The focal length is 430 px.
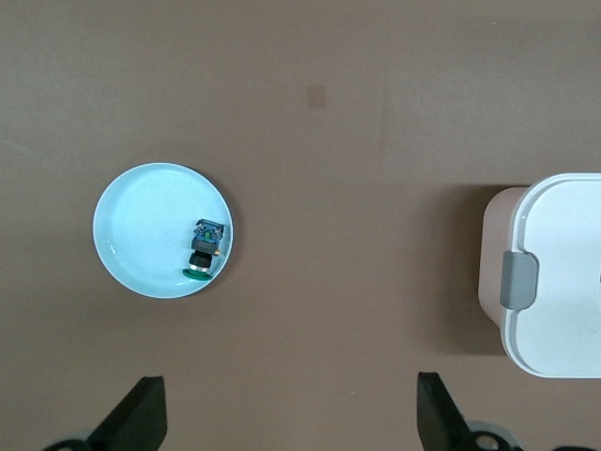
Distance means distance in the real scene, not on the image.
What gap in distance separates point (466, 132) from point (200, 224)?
0.389 meters

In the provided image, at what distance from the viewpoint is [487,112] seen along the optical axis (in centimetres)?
58.4

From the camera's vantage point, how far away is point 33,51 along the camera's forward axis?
56.6 cm

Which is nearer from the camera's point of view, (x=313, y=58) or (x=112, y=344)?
(x=313, y=58)

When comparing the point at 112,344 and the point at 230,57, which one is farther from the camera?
the point at 112,344

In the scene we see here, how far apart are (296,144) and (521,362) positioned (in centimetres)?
38.9

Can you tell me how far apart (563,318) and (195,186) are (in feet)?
1.585

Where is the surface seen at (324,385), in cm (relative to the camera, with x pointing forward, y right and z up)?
(63.7, 3.6, -23.9)

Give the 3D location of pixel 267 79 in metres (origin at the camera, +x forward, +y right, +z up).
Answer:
(0.574, -0.044, 0.196)

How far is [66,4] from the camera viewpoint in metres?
0.558

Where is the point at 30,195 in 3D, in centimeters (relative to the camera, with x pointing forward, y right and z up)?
(59.2, -36.7, 4.1)

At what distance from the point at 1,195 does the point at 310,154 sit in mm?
422

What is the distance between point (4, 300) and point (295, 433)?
1.500 ft

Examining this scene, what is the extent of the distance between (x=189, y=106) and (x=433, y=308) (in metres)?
0.449

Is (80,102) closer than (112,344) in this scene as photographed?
Yes

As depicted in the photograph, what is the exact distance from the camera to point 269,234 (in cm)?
60.4

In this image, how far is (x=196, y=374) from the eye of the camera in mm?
631

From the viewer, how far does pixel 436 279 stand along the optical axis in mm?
617

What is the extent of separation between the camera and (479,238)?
1.996ft

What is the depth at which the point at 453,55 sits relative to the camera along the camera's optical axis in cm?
57.2

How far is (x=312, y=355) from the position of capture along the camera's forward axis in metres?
0.630
